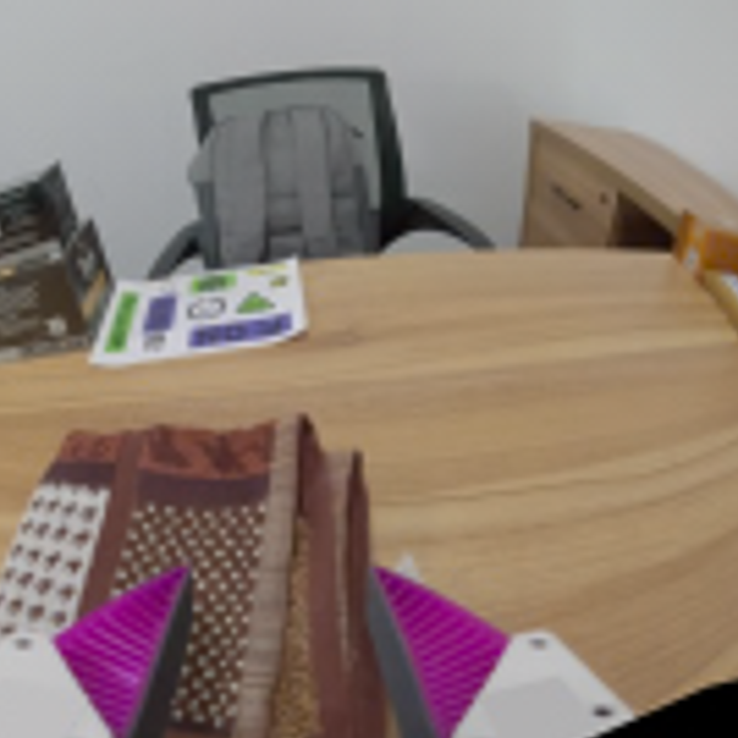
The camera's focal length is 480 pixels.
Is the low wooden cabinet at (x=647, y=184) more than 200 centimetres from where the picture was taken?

no

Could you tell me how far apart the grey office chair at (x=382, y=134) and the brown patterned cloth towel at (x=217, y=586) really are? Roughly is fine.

Close to 94 centimetres.

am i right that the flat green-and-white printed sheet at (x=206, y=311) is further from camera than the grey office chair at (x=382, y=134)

no

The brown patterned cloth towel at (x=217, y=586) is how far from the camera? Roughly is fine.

Around 20 centimetres.

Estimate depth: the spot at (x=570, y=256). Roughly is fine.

That's 53 centimetres.

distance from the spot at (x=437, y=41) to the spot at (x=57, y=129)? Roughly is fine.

Estimated: 125 centimetres.

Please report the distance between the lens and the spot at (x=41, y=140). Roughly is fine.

Its depth is about 117 centimetres.

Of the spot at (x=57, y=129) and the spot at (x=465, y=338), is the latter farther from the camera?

no

